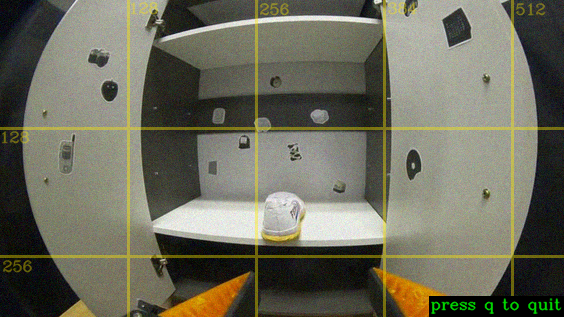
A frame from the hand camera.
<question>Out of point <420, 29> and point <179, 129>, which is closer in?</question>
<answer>Point <420, 29>.</answer>
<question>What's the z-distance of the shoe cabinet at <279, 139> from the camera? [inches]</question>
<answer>25.3 in.</answer>
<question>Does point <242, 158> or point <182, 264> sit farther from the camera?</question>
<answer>Point <242, 158>.</answer>
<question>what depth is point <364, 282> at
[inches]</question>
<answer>17.4 in.</answer>
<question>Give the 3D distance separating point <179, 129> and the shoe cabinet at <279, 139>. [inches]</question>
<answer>11.1 in.</answer>
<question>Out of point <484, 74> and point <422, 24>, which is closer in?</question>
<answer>Point <484, 74>.</answer>
